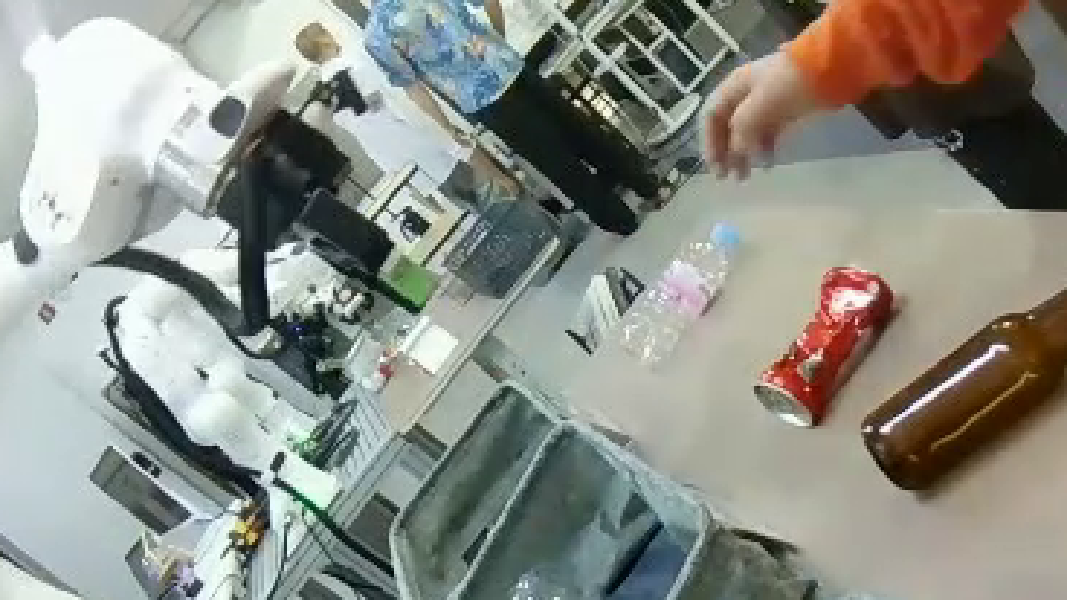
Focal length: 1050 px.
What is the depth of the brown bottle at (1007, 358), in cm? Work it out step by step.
Real size ≈ 5.3 cm
Edges: (984, 327), (1040, 402)
Size in the image = √((1040 - 984)² + (402 - 327)²) = 94 px
Depth = focal length · real size / size in the image = 1050 · 5.3 / 94 = 59.2 cm
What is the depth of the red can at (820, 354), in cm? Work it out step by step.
Real size ≈ 12.7 cm
Edges: (780, 418), (872, 274)
Size in the image = √((872 - 780)² + (418 - 274)²) = 171 px
Depth = focal length · real size / size in the image = 1050 · 12.7 / 171 = 78.0 cm
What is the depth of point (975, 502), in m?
0.57
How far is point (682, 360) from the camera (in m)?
1.02
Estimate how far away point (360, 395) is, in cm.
281.8
